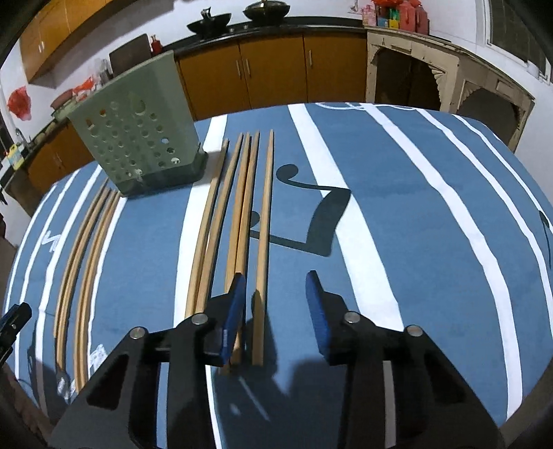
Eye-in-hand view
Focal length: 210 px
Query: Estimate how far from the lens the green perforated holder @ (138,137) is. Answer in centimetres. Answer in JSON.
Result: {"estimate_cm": 17.3}
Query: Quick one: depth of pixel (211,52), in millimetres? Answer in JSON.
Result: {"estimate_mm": 913}
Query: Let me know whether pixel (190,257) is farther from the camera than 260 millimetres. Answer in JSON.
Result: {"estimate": false}
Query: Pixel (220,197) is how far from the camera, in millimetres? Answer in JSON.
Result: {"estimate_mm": 197}
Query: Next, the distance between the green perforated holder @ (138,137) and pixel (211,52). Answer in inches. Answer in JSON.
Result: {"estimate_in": 47.7}
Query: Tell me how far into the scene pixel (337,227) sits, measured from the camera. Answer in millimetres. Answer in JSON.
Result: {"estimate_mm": 170}
